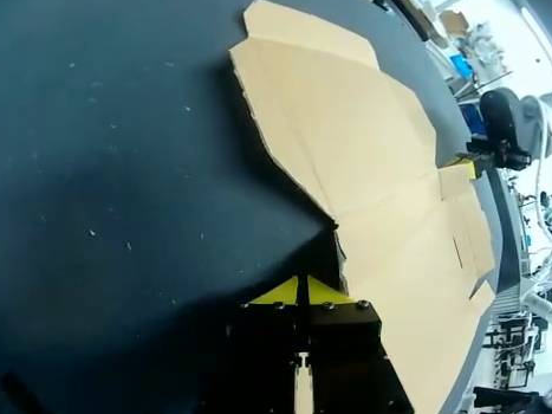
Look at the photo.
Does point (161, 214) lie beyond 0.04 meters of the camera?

Yep

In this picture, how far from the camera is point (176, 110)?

0.11 meters

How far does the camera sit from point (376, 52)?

0.27 meters

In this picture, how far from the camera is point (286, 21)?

0.16 meters

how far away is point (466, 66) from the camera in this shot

1.24 meters

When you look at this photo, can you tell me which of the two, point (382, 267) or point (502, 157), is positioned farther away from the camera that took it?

Point (502, 157)

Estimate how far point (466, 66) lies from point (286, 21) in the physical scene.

1.99 meters

